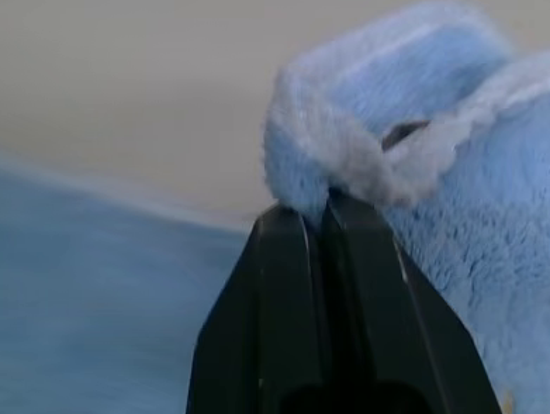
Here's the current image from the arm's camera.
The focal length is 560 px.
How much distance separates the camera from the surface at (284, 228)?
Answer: Its depth is about 3.1 inches.
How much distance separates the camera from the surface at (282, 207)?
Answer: Its depth is about 3.5 inches.
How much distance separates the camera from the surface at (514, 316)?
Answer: Its depth is about 4.3 inches.
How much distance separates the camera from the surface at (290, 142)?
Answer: Its depth is about 3.6 inches.
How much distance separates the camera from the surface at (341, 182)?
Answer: Its depth is about 3.5 inches.
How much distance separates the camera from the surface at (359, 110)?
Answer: Its depth is about 4.4 inches.
